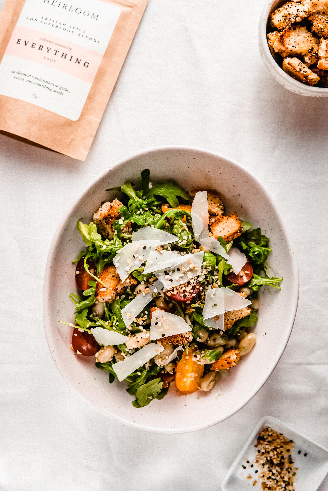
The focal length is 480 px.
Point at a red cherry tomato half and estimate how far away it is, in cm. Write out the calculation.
Location: (83, 274)
Edges: (81, 289), (87, 259)
Apparent size = √((87 - 81)² + (289 - 259)²) = 31 px
True size ≈ 2.4 cm
Distance from the camera = focal length × true size / apparent size = 480 × 2.4 / 31 = 37.2 cm
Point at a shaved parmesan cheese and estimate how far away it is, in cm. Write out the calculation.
Location: (177, 269)
Edges: (143, 273), (202, 261)
Apparent size = √((202 - 143)² + (273 - 261)²) = 60 px
True size ≈ 4.2 cm
Distance from the camera = focal length × true size / apparent size = 480 × 4.2 / 60 = 33.6 cm
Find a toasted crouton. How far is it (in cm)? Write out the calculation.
Location: (296, 42)
Edges: (274, 43), (318, 42)
Apparent size = √((318 - 274)² + (43 - 42)²) = 44 px
True size ≈ 3.3 cm
Distance from the camera = focal length × true size / apparent size = 480 × 3.3 / 44 = 36.0 cm
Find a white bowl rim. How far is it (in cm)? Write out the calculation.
Location: (48, 296)
Edges: (149, 431), (178, 145)
Apparent size = √((178 - 149)² + (431 - 145)²) = 287 px
True size ≈ 20.6 cm
Distance from the camera = focal length × true size / apparent size = 480 × 20.6 / 287 = 34.5 cm
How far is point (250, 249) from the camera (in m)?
0.37
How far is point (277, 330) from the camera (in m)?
0.35
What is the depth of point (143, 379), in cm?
36.2
